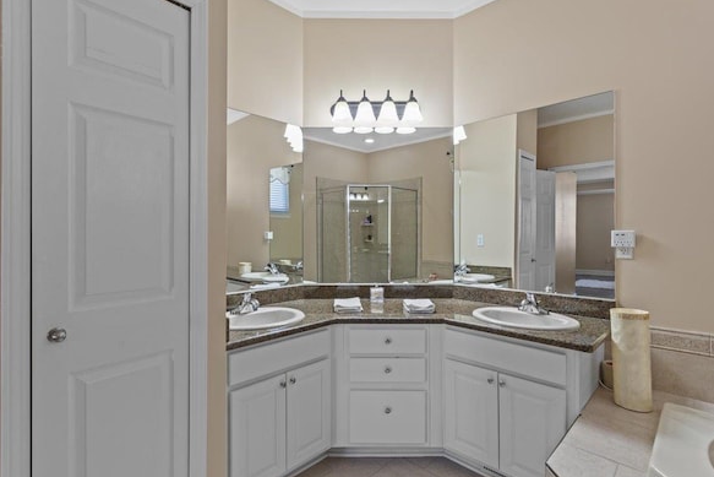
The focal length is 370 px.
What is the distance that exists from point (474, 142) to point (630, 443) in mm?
1771

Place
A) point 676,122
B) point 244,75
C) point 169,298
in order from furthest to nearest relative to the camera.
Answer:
point 244,75 → point 676,122 → point 169,298

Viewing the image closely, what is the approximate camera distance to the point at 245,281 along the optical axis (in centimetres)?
224

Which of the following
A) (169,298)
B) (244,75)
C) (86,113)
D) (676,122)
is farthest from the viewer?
(244,75)

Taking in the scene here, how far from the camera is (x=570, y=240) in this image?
6.86 ft

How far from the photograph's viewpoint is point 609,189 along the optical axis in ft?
6.36

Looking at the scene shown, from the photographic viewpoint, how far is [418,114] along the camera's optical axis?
2.50 metres

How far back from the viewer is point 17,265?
0.93m

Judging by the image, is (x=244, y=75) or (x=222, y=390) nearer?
(x=222, y=390)

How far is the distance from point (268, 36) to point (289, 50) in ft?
0.52

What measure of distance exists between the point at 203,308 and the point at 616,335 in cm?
171

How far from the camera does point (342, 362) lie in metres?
2.00

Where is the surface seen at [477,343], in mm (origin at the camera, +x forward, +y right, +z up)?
(1865, 599, -527)

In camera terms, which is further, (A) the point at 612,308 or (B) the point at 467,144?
(B) the point at 467,144

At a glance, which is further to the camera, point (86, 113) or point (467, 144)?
point (467, 144)

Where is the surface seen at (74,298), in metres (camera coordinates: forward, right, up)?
(1.03, -0.80, -0.17)

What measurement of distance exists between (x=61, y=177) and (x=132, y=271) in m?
0.33

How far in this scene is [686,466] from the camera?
117cm

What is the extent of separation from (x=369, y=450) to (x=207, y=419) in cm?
105

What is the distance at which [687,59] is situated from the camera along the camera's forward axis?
1.70 meters

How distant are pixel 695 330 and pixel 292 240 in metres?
2.11

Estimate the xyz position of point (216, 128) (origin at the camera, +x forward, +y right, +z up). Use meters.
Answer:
(1.38, -0.53, 0.41)

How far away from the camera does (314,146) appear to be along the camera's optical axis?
2.51m
